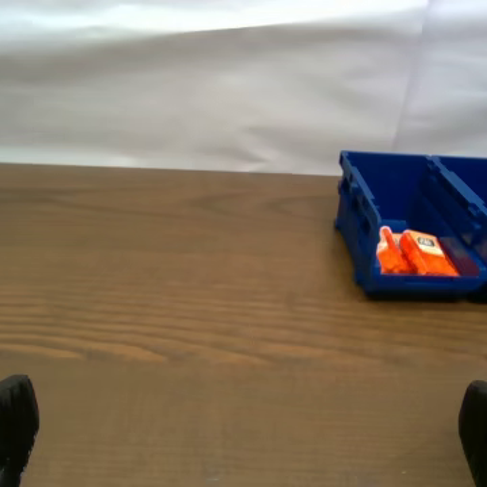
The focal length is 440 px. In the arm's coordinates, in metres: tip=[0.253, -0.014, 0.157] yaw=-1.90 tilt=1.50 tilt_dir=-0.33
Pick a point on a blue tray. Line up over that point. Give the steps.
Blue tray: at (403, 194)
Spot straight below the gripper: below the image
Gap right in the image: about 0.160 m
Gap up in the image: about 0.381 m
Image right, in the arm's axes = (cos(yaw), sin(yaw)) = (cos(-1.90), sin(-1.90)) = (-0.323, -0.946)
Image up, in the arm's axes = (-sin(yaw), cos(yaw)) = (0.946, -0.323)
Move = gap right * image right + gap up * image up = 0.160 * (-0.323, -0.946) + 0.381 * (0.946, -0.323) = (0.309, -0.274) m
Goal = tip + move = (0.253, -0.014) + (0.309, -0.274) = (0.562, -0.288) m
Distance to move = sqrt(0.309^2 + (-0.274)^2) = 0.413 m
Lined up already (within 0.02 m)? 0.413 >= 0.02, so no
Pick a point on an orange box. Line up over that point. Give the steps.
Orange box: at (430, 263)
Spot straight below the gripper: below the image
Gap right in the image: about 0.157 m
Gap up in the image: about 0.264 m
Image right, in the arm's axes = (cos(yaw), sin(yaw)) = (cos(-1.90), sin(-1.90)) = (-0.323, -0.946)
Image up, in the arm's axes = (-sin(yaw), cos(yaw)) = (0.946, -0.323)
Move = gap right * image right + gap up * image up = 0.157 * (-0.323, -0.946) + 0.264 * (0.946, -0.323) = (0.199, -0.234) m
Goal = tip + move = (0.253, -0.014) + (0.199, -0.234) = (0.452, -0.248) m
Distance to move = sqrt(0.199^2 + (-0.234)^2) = 0.307 m
Lined up already (within 0.02 m)? 0.307 >= 0.02, so no
